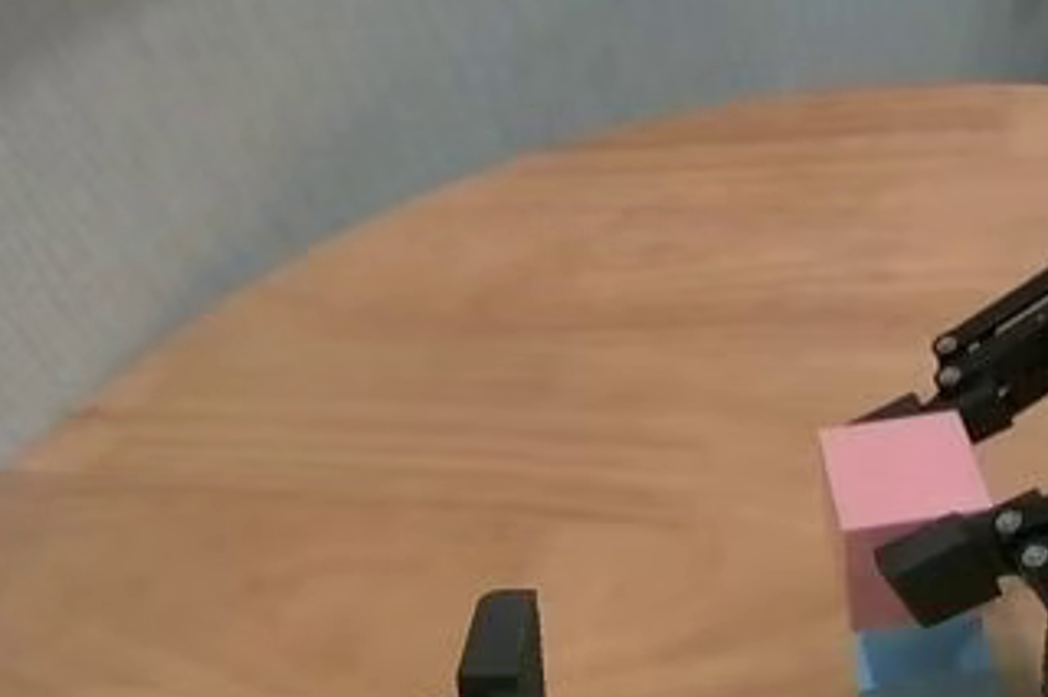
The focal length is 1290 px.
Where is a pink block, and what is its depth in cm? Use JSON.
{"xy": [898, 472], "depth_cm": 25.6}
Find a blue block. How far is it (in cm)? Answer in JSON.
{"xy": [928, 679], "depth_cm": 28.0}
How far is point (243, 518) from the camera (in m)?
0.425
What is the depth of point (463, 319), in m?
0.479
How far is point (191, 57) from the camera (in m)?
0.521
